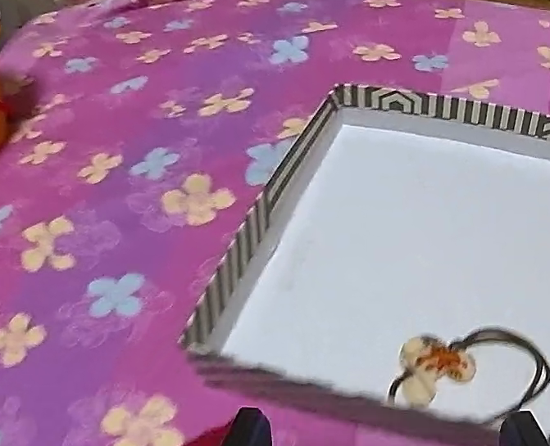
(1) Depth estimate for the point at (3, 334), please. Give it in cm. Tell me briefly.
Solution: 28.6 cm, roughly.
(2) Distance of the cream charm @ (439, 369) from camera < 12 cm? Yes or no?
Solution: no
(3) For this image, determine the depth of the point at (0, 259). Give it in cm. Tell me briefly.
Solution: Maybe 33.1 cm.
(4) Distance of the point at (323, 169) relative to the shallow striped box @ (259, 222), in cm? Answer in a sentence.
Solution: I'd say 8.4 cm.
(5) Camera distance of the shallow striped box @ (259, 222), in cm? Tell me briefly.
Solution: Estimated at 27.2 cm.
